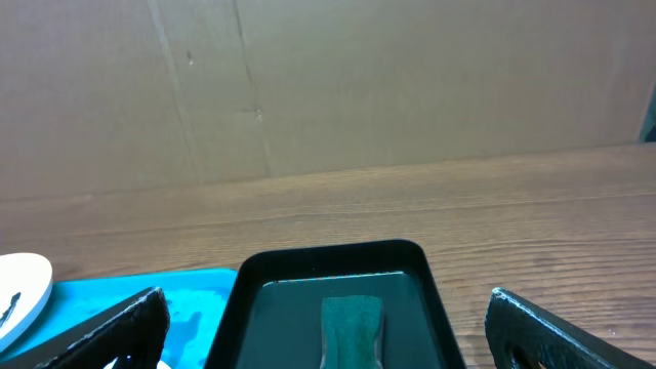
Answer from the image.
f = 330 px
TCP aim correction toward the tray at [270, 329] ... 5.2 cm left, 18.2 cm down
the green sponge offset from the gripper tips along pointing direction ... 14.1 cm
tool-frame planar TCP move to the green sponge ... 2.2 cm right, 14.9 cm down
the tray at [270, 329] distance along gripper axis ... 15.3 cm
